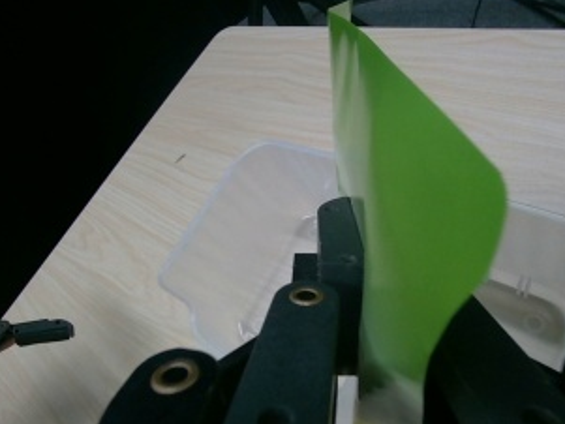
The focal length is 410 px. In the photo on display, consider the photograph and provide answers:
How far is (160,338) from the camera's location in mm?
375

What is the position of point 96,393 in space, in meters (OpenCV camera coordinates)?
(-0.165, 0.162, 0.380)

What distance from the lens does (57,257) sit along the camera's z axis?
51.7 cm

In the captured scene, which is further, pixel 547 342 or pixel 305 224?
pixel 305 224

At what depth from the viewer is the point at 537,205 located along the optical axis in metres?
0.270

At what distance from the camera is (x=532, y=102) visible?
12.19 inches

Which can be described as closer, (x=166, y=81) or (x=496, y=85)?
(x=496, y=85)

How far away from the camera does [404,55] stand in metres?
0.403

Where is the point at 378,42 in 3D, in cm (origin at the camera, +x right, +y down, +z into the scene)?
(10.4, -18.4, 43.1)

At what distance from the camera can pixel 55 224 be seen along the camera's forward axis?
1092mm

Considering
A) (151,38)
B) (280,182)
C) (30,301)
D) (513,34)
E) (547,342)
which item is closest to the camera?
(547,342)

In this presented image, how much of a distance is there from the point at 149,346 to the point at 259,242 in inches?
5.69

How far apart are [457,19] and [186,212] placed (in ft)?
4.153

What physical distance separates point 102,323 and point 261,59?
0.357m

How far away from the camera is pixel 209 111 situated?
51.7 cm

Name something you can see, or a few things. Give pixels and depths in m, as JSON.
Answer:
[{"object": "tub", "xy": [199, 254], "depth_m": 0.296}]

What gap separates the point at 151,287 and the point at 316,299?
371 mm

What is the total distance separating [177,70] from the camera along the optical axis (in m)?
1.247
